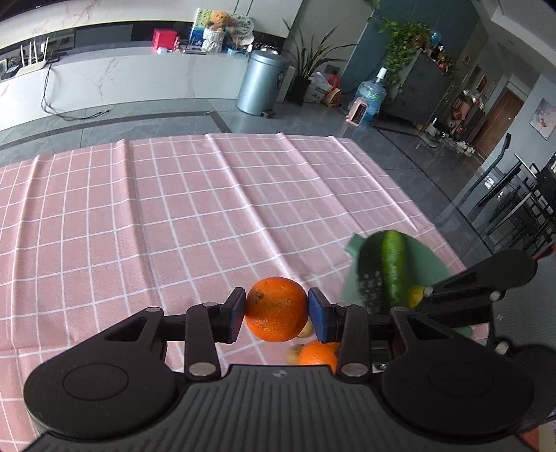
Tell me if pixel (345, 45) is farther away than pixel (282, 244).
(A) No (B) Yes
B
Tell me if pixel (379, 18) is farther away than pixel (284, 355).
(A) No (B) Yes
B
Tell me if pixel (117, 180) is farther away than pixel (415, 52).
(A) No (B) Yes
A
Please tell me the depth of pixel (215, 283) as seen from the camera.
(A) 2.688 m (B) 0.602 m (C) 0.285 m (D) 1.272 m
C
